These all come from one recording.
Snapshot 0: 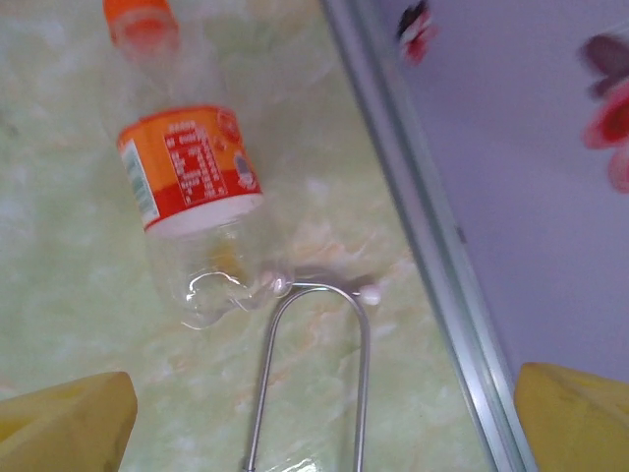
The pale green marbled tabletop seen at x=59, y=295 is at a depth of 189mm.
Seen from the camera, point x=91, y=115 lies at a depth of 200mm.
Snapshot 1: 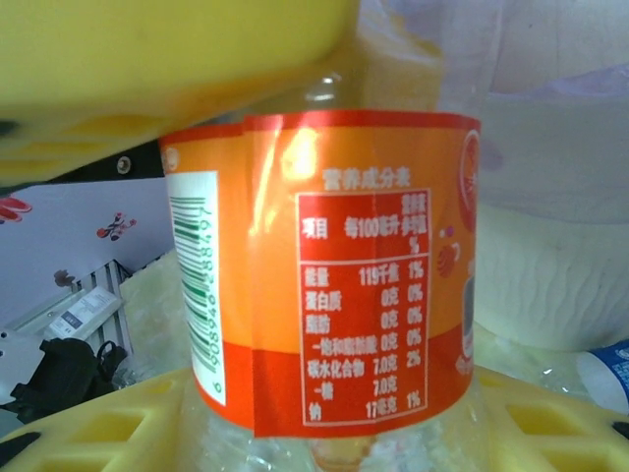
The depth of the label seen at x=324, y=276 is 55mm.
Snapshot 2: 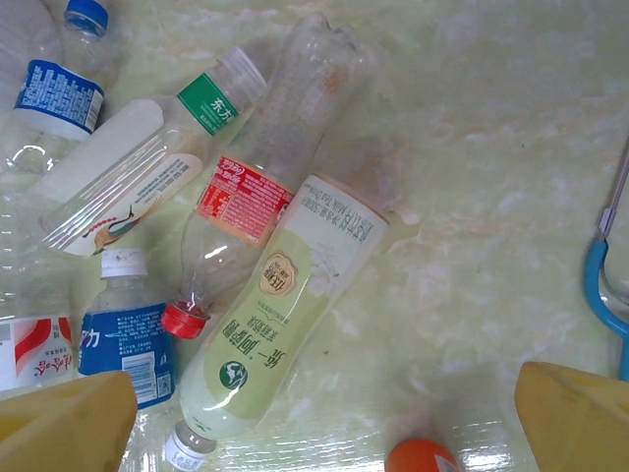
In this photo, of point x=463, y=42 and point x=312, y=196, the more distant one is point x=463, y=42.
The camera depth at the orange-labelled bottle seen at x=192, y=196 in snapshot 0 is 151mm.
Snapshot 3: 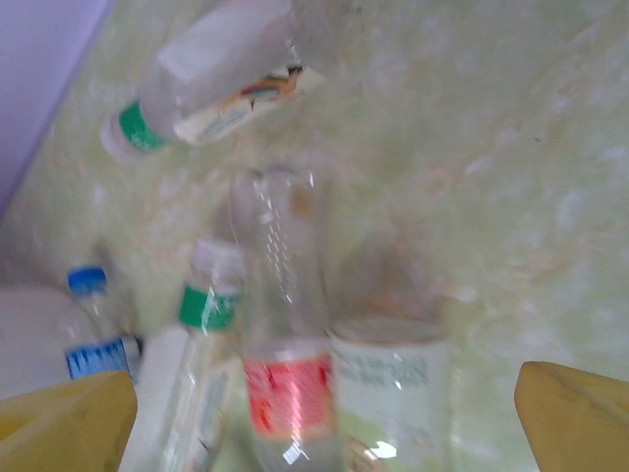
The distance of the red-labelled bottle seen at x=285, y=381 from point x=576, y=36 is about 249mm.
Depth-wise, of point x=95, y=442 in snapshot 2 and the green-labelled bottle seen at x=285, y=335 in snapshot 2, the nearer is point x=95, y=442 in snapshot 2.
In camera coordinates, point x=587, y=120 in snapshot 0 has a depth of 182mm.
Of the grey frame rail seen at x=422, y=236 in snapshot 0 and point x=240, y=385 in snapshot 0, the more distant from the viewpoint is the grey frame rail seen at x=422, y=236 in snapshot 0.
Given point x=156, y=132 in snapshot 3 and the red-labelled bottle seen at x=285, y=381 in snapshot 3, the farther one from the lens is point x=156, y=132 in snapshot 3.
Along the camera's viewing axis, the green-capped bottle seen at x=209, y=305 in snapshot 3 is 263mm out.
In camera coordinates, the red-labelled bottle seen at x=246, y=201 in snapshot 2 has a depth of 250mm.
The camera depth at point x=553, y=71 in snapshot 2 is 280mm.
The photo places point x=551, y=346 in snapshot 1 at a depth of 378mm.
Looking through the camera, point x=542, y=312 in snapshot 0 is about 249mm away.
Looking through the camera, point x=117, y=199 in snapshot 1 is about 678mm away.
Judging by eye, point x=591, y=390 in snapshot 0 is 73mm from the camera.
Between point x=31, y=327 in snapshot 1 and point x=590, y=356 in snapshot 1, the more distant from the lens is point x=31, y=327 in snapshot 1.
